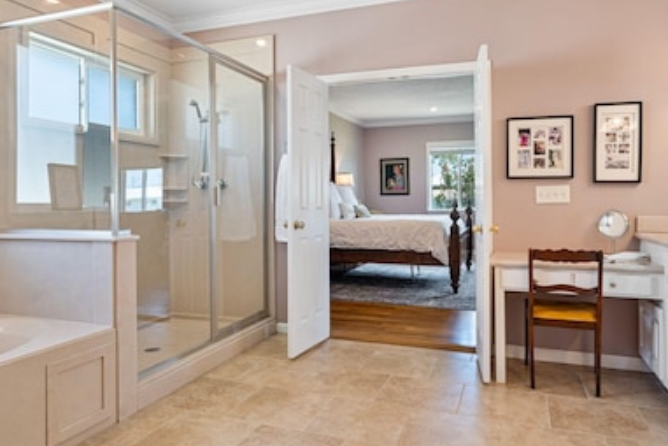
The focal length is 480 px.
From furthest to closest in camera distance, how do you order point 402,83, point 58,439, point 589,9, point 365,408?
point 402,83 > point 589,9 > point 365,408 > point 58,439

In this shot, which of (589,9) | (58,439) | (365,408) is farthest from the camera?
(589,9)

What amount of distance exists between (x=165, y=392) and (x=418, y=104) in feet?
20.9

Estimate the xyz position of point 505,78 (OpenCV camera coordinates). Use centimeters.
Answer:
(123, -105, 339)

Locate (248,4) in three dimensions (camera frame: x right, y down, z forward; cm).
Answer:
(-72, -184, 391)

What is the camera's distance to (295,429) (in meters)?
2.44

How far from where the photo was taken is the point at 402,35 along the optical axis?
3663 millimetres

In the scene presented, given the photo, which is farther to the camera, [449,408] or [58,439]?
[449,408]

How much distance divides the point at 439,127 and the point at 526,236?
6.37 metres

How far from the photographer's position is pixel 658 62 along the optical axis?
3.07m

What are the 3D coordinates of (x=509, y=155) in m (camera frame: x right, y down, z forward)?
(1.25, -0.49, 3.39)

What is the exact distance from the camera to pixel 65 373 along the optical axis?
2220 mm

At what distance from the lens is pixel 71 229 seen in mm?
2896

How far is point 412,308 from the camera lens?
4.87 m

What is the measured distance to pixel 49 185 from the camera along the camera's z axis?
3.02 m

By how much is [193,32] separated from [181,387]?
120 inches

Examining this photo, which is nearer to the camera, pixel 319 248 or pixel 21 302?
pixel 21 302

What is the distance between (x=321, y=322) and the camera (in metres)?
3.84

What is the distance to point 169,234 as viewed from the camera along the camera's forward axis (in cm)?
374

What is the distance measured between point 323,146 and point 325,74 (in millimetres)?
595

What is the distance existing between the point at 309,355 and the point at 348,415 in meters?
0.99

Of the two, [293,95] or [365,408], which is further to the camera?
[293,95]

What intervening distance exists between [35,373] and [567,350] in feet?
10.4
